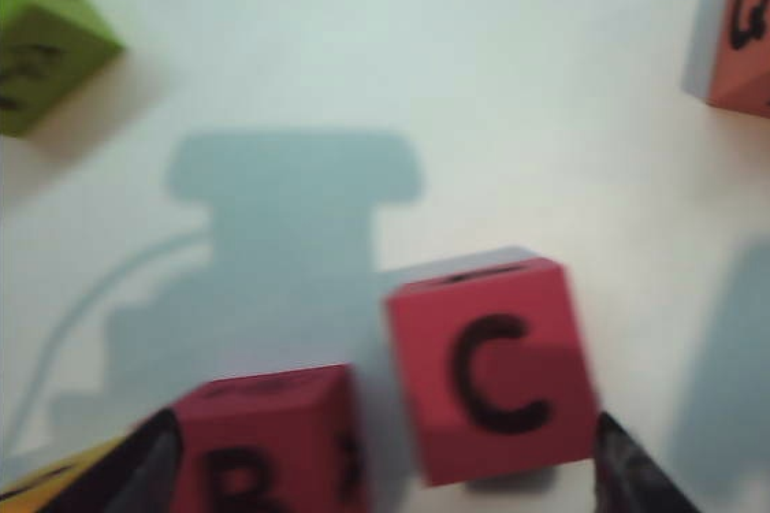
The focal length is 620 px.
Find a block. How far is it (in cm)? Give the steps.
Location: (488, 352)
Endpoints: (473, 273), (515, 471)
Size in the image = √((515 − 473)² + (471 − 273)²) = 202 px
True size ≈ 5.3 cm
Distance from the camera = focal length × true size / size in the image = 620 × 5.3 / 202 = 16.3 cm
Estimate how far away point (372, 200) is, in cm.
21.9
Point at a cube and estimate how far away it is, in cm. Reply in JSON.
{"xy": [270, 438], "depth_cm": 17.0}
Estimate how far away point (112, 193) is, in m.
0.22
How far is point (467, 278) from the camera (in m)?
0.18
